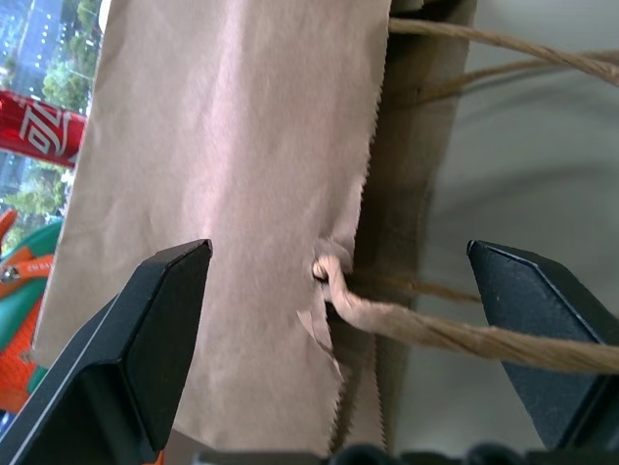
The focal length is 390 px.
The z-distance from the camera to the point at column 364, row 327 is 2.8 in.
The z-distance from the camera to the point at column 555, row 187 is 4.4 in.
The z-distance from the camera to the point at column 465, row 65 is 5.4 in.
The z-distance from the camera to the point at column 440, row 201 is 5.3 in.
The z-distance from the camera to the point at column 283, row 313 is 4.6 in.
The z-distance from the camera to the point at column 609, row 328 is 2.4 in.
